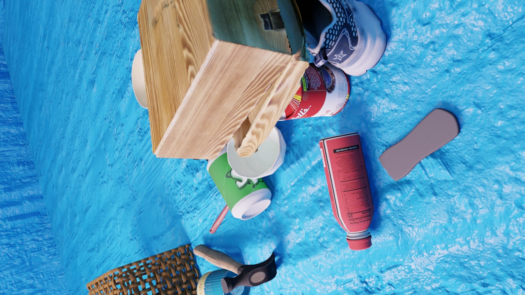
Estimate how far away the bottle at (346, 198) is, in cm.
58.0
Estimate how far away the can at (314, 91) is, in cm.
58.4
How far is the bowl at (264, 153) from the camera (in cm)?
71.0
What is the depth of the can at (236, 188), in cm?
76.3
